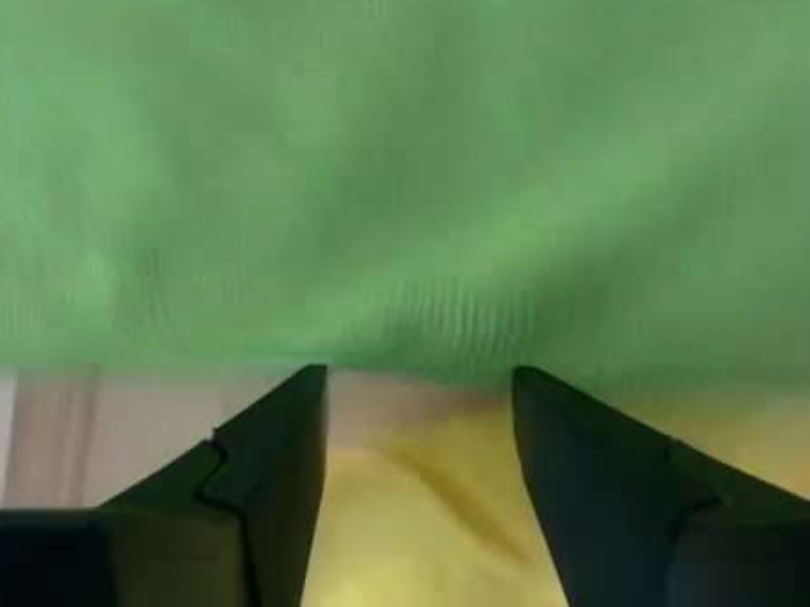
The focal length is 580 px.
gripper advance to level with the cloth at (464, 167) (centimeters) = 1.8
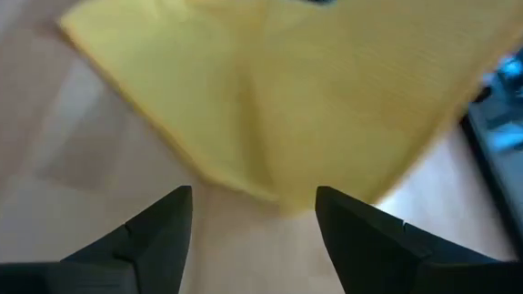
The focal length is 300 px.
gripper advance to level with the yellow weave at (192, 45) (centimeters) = 14.9
